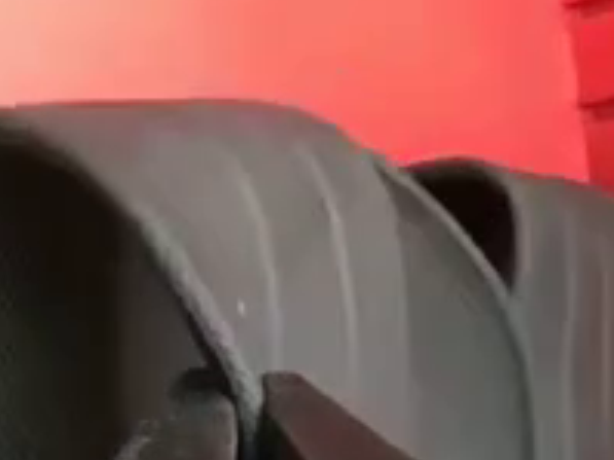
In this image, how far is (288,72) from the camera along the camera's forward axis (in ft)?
0.797

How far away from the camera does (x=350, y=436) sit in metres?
0.088

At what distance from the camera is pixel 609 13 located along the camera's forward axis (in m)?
0.304

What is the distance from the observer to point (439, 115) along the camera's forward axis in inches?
10.83

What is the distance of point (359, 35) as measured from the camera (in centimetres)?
26.0

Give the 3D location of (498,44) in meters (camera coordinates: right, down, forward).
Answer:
(0.052, -0.052, 0.294)

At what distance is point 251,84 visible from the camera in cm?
23.4

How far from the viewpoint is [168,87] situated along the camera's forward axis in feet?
0.718

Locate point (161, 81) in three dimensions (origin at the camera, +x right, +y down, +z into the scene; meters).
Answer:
(-0.033, -0.033, 0.218)

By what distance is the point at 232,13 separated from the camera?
23.3 cm

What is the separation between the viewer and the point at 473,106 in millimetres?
284
